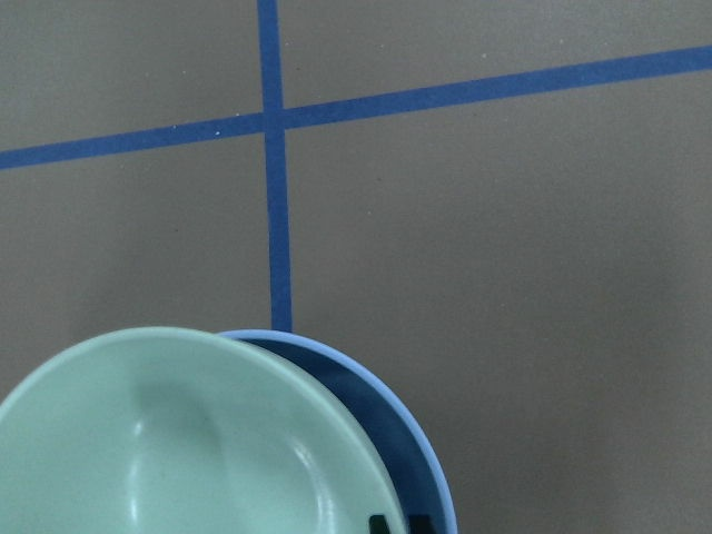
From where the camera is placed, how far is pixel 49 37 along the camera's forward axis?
27.7cm

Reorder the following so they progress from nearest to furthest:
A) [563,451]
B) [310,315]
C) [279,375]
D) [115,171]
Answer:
[279,375] → [563,451] → [310,315] → [115,171]

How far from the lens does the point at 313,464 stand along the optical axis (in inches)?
7.41

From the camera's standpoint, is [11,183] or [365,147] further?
[11,183]

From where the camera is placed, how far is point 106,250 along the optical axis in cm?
25.8

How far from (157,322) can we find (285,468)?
0.102 meters

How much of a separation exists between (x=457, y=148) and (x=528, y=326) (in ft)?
0.271

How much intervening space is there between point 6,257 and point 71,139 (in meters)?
0.071

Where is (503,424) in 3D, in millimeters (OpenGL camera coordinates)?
(61, -66, -212)

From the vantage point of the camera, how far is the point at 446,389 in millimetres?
218

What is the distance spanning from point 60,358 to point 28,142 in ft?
0.502

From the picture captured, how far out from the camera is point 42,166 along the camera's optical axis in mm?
271

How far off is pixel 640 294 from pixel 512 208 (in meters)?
0.061

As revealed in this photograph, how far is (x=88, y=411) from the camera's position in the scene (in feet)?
0.620

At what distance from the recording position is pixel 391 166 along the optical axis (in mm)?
232

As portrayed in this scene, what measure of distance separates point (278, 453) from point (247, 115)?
156mm

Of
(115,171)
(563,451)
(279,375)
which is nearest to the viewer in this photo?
(279,375)

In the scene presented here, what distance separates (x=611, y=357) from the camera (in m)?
0.206

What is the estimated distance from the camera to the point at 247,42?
252mm

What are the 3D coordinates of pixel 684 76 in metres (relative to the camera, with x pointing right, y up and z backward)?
(0.135, 0.078, -0.210)

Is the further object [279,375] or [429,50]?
[429,50]

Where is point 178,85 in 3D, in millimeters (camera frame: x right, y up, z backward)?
(-89, 91, -258)

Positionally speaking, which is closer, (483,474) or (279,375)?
(279,375)
